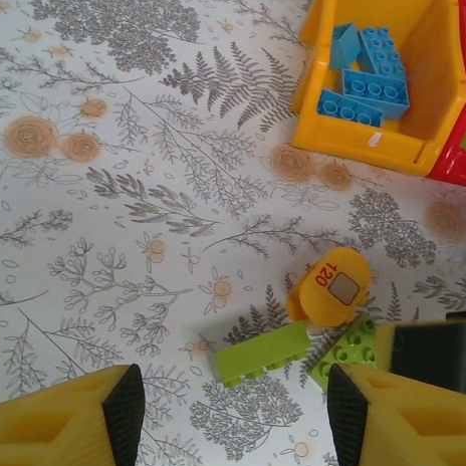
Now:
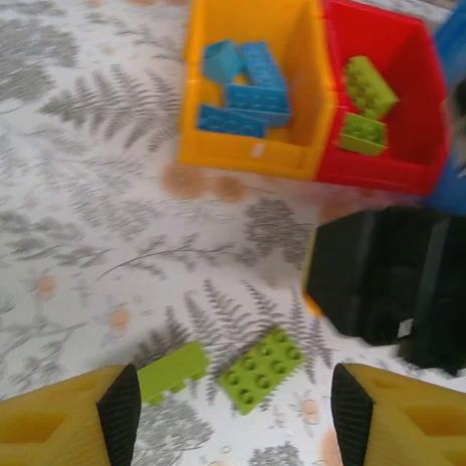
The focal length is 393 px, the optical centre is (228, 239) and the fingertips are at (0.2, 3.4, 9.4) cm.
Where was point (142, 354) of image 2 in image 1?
[240, 327]
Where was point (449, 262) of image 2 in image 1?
out of view
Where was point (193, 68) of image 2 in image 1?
[324, 50]
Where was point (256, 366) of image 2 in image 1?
[347, 356]
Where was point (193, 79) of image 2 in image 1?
[323, 61]
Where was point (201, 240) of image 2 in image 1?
[305, 224]
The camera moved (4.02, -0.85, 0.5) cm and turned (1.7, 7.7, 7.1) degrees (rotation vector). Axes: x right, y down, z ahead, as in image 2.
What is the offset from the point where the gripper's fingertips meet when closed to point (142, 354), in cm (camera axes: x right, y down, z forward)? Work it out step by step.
In image 1: (240, 327)
Lens distortion: small
With the camera's turn undone = (240, 327) rotated by (-1.7, -7.7, -7.1) degrees = (199, 341)
Disparity in x = 199 - 142 = 57 px
Pixels from centre = 199 - 228 = -29 px
Depth = (focal length * move right - pixels from centre * move ahead) / disparity = (393 * 4.02 - (-29) * 0.5) / 57 = (1579.86 - (-14.5)) / 57 = 1594.36 / 57 = 28.0 cm
Right of the camera = (x - centre x) * depth / focal length = (142 - 228) * 28.0 / 393 = -6.1 cm
Down from the camera = (y - centre y) * depth / focal length = (354 - 239) * 28.0 / 393 = 8.2 cm
From the fingertips = (right, down, depth) - fingertips = (-6.1, 8.2, 28.0) - (0.2, 3.4, 9.4) = (-6.3, 4.8, 18.6) cm
Between the fingers? no
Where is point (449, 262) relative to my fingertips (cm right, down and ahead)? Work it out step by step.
In image 1: out of view, so can't triangulate
Estimated depth ≈ 14.4 cm
Right of the camera = (x - centre x) * depth / focal length = (449 - 228) * 14.4 / 393 = 8.1 cm
Down from the camera = (y - centre y) * depth / focal length = (262 - 239) * 14.4 / 393 = 0.8 cm
From the fingertips = (right, down, depth) - fingertips = (8.1, 0.8, 14.4) - (0.2, 3.4, 9.4) = (7.9, -2.6, 5.0) cm
Between the fingers? no
